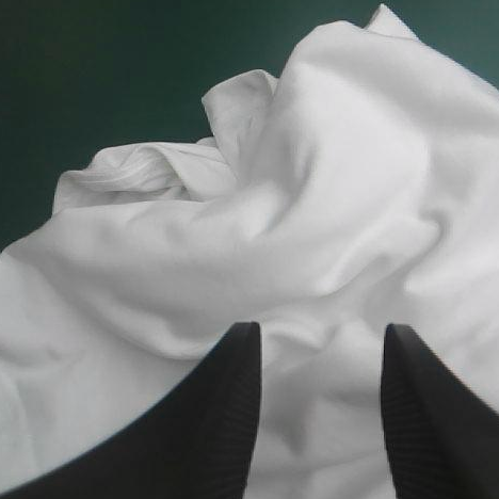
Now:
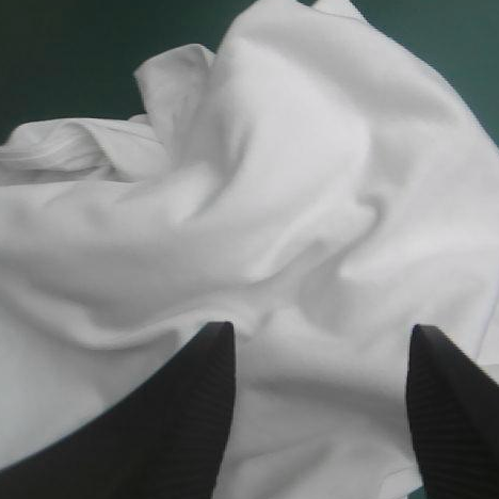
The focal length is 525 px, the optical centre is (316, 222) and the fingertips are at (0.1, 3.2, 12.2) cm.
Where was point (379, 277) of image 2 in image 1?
[445, 292]
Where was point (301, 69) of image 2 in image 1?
[360, 90]
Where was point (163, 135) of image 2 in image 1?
[229, 157]
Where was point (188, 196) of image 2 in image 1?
[257, 214]
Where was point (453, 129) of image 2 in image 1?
out of view
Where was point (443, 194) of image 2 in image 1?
out of view
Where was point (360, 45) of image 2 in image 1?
[418, 64]
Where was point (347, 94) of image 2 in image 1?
[405, 112]
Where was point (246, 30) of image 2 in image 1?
[307, 55]
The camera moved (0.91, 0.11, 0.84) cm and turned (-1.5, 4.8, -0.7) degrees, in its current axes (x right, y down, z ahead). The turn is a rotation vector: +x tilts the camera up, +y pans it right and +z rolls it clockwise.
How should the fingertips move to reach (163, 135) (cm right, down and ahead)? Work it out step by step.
In image 1: (229, 157)
Lens distortion: small
With the camera's turn undone = (229, 157) rotated by (1.5, -4.8, 0.7) degrees = (184, 140)
Disparity in x = 184 − 163 = 21 px
Pixels from centre = 184 − 316 = -132 px
Depth = (focal length × move right − pixels from centre × move ahead) ÷ disparity = (525 × 0.91 − (-132) × 0.84) ÷ 21 = (477.75 − (-110.88)) ÷ 21 = 588.63 ÷ 21 = 28.0 cm
Right of the camera = (x − centre x) × depth ÷ focal length = (163 − 316) × 28.0 ÷ 525 = -8.2 cm
Down from the camera = (y − centre y) × depth ÷ focal length = (135 − 222) × 28.0 ÷ 525 = -4.6 cm
Offset = (right, down, depth) − fingertips = (-8.2, -4.6, 28.0) − (0.1, 3.2, 12.2) = (-8.3, -7.8, 15.8) cm
Would the fingertips close on that exact spot? no
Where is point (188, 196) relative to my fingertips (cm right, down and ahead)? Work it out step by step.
In image 1: (257, 214)
Lens distortion: small
With the camera's turn undone = (257, 214) rotated by (1.5, -4.8, 0.7) degrees = (212, 199)
Disparity in x = 212 − 188 = 24 px
Pixels from centre = 212 − 316 = -104 px
Depth = (focal length × move right − pixels from centre × move ahead) ÷ disparity = (525 × 0.91 − (-104) × 0.84) ÷ 24 = (477.75 − (-87.36)) ÷ 24 = 565.11 ÷ 24 = 23.5 cm
Right of the camera = (x − centre x) × depth ÷ focal length = (188 − 316) × 23.5 ÷ 525 = -5.7 cm
Down from the camera = (y − centre y) × depth ÷ focal length = (196 − 222) × 23.5 ÷ 525 = -1.2 cm
Offset = (right, down, depth) − fingertips = (-5.7, -1.2, 23.5) − (0.1, 3.2, 12.2) = (-5.8, -4.4, 11.3) cm
Would the fingertips close on that exact spot? no
